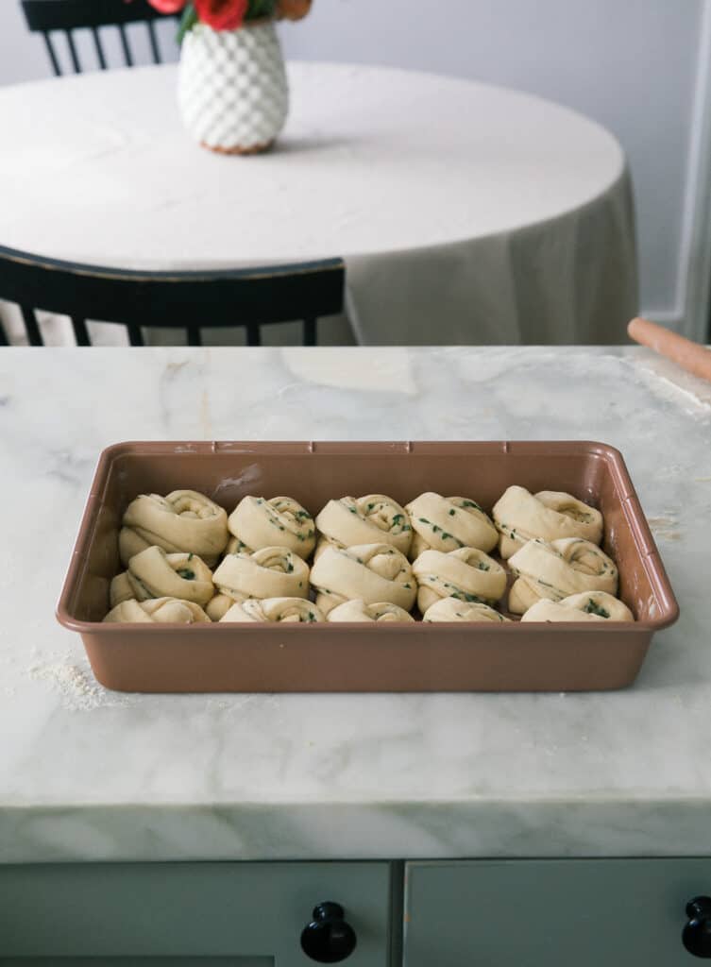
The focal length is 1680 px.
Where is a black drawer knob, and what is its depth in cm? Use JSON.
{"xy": [328, 935], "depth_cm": 97.9}
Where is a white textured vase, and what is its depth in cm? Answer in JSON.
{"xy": [233, 87], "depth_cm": 206.5}
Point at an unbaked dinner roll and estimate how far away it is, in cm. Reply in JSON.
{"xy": [543, 518], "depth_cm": 104.7}
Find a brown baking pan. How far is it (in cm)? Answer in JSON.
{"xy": [366, 640], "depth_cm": 95.2}
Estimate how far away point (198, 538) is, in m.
1.039
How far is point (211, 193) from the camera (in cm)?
198.9
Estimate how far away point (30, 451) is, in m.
1.221
